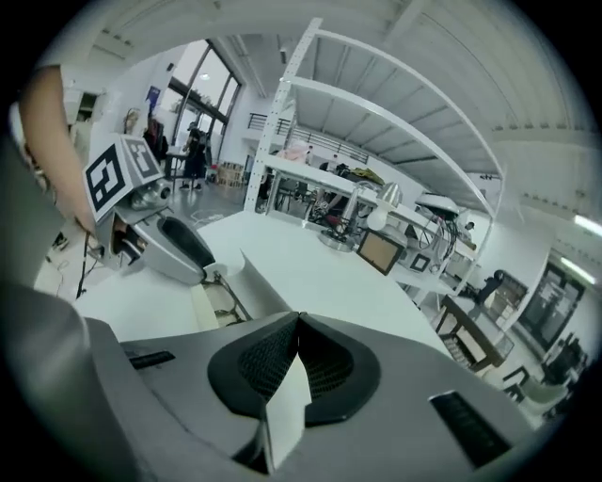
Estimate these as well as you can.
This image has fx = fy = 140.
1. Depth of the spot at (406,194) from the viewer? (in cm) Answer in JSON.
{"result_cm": 313.2}
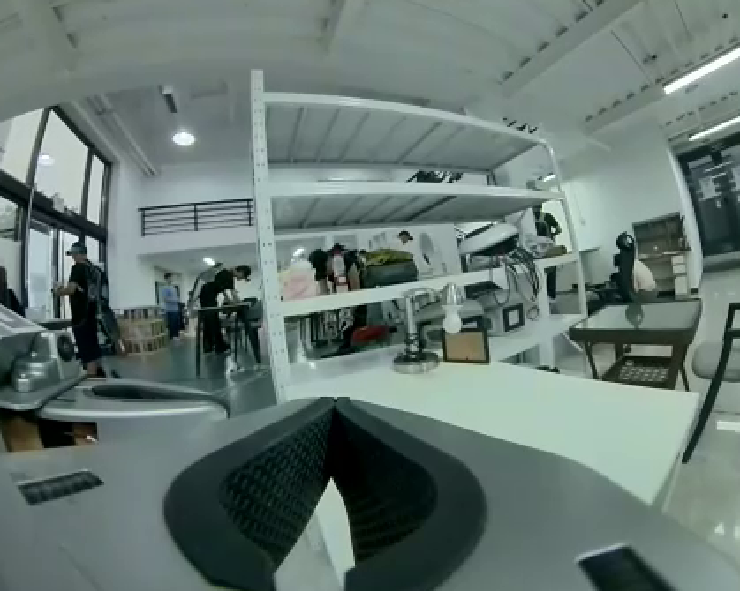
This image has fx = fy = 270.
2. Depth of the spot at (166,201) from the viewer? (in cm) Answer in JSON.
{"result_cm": 507.8}
